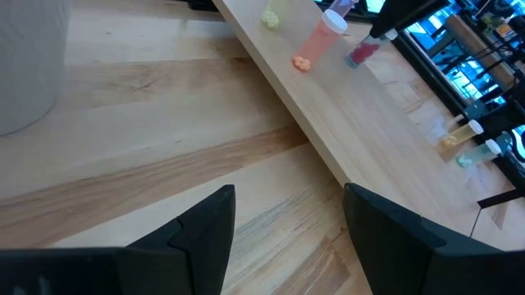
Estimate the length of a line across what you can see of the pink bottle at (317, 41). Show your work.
True span ≈ 2.3 cm
Edge pixels: (309, 36), (327, 48)
Span in pixels = √((327 − 309)² + (48 − 36)²) = 22 px
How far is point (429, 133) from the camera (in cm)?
48.9
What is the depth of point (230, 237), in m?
0.10
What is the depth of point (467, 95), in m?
0.67
